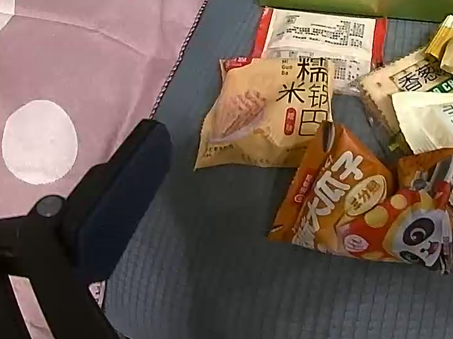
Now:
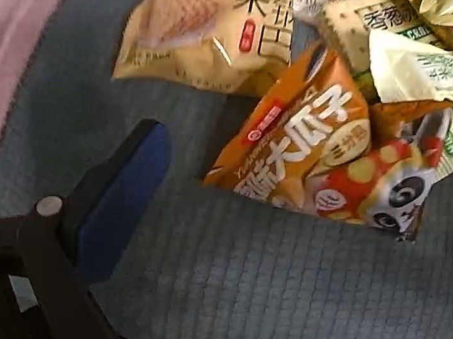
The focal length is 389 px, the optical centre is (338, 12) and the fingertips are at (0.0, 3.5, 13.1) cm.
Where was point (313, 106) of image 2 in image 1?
[331, 170]
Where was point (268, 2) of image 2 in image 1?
[304, 90]
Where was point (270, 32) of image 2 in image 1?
[308, 114]
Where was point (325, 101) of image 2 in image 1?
[341, 165]
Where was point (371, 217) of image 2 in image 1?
[398, 254]
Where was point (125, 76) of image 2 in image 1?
[203, 166]
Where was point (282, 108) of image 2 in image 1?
[313, 174]
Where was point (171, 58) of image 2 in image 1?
[234, 147]
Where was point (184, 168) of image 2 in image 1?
[257, 227]
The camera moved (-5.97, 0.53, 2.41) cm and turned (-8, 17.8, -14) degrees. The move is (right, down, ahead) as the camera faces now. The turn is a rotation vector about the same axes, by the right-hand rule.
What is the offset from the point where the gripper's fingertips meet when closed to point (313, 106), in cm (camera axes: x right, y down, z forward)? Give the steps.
Match in image 1: (331, 170)
Lens distortion: large, but it has little effect on this depth
Corrected for the turn = (331, 170) rotated by (8, -17.8, 14) degrees = (176, 97)
Disparity in x = 176 - 313 = -137 px
Pixels from centre = 176 - 338 = -162 px
Depth = (focal length * move right - pixels from centre * move ahead) / disparity = (389 * (-5.97) - (-162) * 2.41) / (-137) = (-2322.33 - (-390.42)) / (-137) = -1931.91 / (-137) = 14.1 cm
Right of the camera = (x - centre x) * depth / focal length = (313 - 338) * 14.1 / 389 = -0.9 cm
Down from the camera = (y - centre y) * depth / focal length = (106 - 12) * 14.1 / 389 = 3.4 cm
From the fingertips = (right, down, depth) - fingertips = (-0.9, 3.4, 14.1) - (0.0, 3.5, 13.1) = (-0.9, -0.1, 1.0) cm
Between the fingers? maybe
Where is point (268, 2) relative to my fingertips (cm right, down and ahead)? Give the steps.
Match in image 1: (304, 90)
Lens distortion: small
Corrected for the turn = (304, 90) rotated by (8, -17.8, 14) degrees = (164, 12)
Disparity in x = 164 - 268 = -104 px
Pixels from centre = 164 - 338 = -174 px
Depth = (focal length * move right - pixels from centre * move ahead) / disparity = (389 * (-5.97) - (-174) * 2.41) / (-104) = (-2322.33 - (-419.34)) / (-104) = -1902.99 / (-104) = 18.3 cm
Right of the camera = (x - centre x) * depth / focal length = (268 - 338) * 18.3 / 389 = -3.3 cm
Down from the camera = (y - centre y) * depth / focal length = (2 - 12) * 18.3 / 389 = -0.5 cm
From the fingertips = (right, down, depth) - fingertips = (-3.3, -0.5, 18.3) - (0.0, 3.5, 13.1) = (-3.3, -4.0, 5.2) cm
Between the fingers? no
